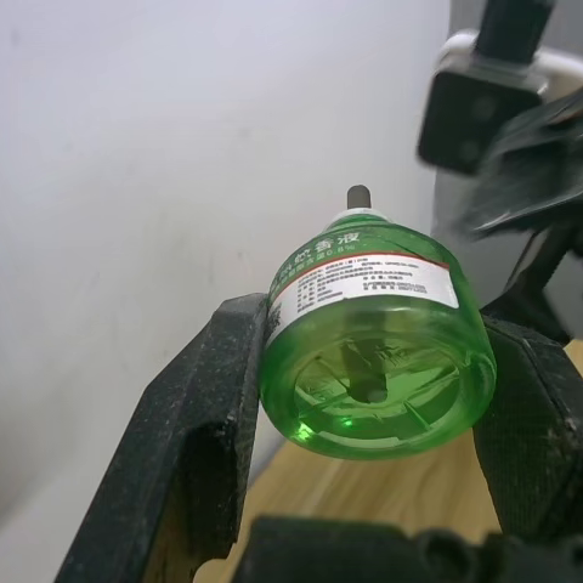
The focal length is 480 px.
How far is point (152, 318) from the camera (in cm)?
28.0
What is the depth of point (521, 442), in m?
0.07
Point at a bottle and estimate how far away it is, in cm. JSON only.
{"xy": [377, 367], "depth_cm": 7.8}
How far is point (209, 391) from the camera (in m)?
0.06
